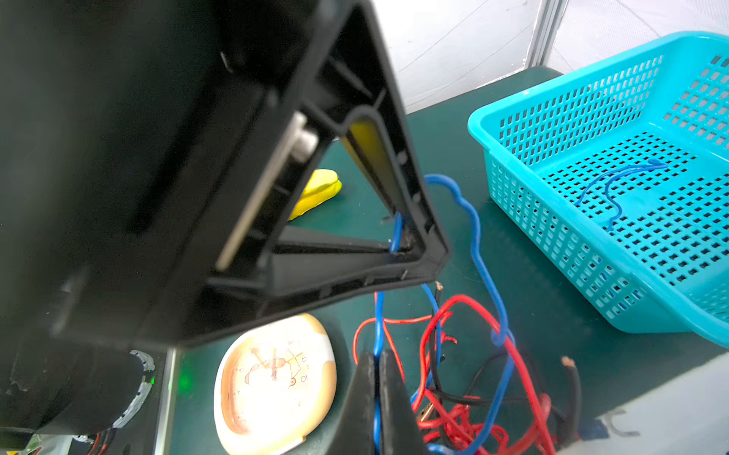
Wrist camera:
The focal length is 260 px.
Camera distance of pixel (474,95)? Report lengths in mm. approx. 512 mm
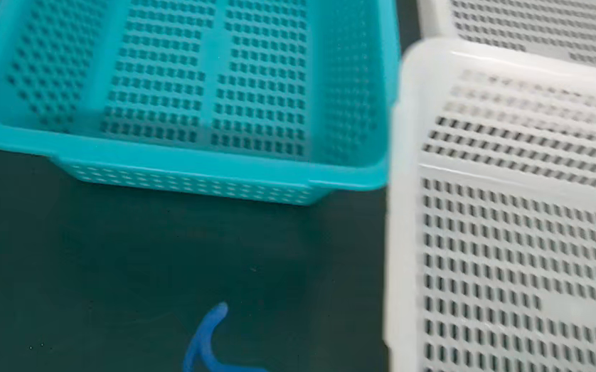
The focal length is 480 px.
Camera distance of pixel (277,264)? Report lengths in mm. approx. 360 mm
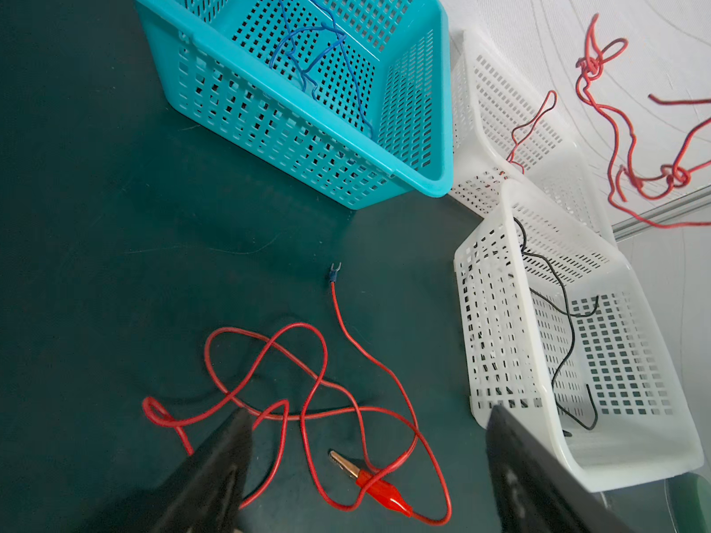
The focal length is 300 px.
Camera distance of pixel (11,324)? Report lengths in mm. approx. 165 mm
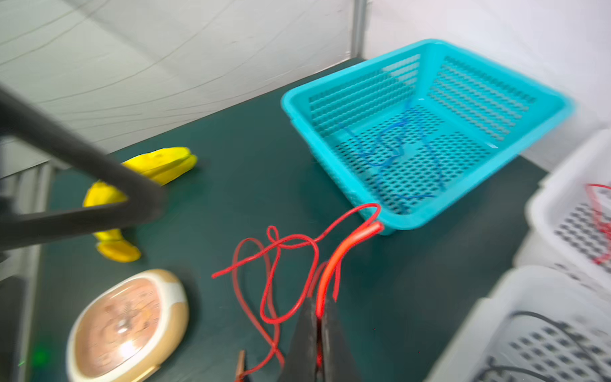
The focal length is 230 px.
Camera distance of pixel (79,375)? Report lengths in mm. approx. 228 mm
